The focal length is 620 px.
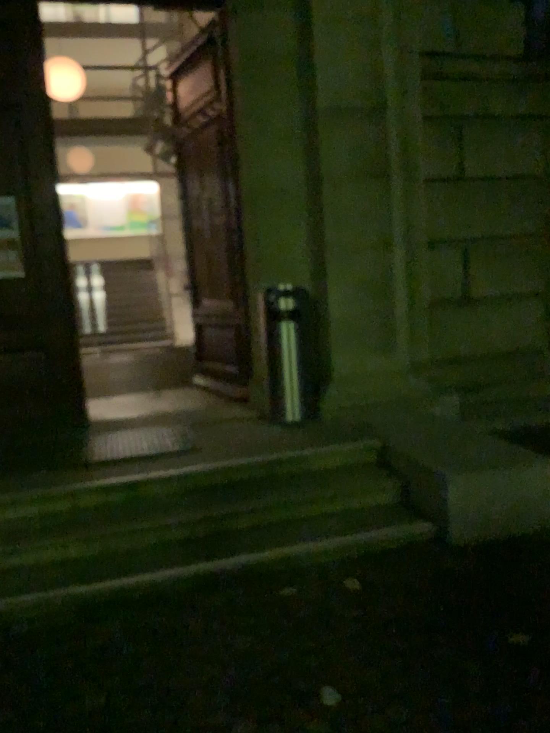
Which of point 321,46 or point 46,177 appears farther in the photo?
point 46,177

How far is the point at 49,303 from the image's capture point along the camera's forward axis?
5.00 m

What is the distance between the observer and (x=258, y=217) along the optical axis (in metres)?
4.85

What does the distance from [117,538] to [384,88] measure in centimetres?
368

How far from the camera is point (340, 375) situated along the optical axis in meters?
4.83

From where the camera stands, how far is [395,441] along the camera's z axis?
4.01 meters

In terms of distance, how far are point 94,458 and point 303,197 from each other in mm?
2538

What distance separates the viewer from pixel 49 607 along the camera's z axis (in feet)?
9.68

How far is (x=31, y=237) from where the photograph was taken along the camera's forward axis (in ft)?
15.9

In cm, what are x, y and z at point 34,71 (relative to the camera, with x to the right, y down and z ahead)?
(-184, -220, 478)

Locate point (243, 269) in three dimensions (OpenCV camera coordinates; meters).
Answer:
(-0.24, -0.71, 4.93)

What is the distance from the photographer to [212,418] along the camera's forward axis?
473 cm

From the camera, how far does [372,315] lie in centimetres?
488

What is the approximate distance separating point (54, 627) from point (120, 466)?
1209 mm

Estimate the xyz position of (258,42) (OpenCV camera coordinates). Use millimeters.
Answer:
(-120, -2383, 4695)

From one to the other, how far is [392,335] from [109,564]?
2781mm

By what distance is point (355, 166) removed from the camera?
4.68 meters

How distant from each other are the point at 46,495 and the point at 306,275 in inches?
101

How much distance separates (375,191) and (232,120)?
1.23 meters
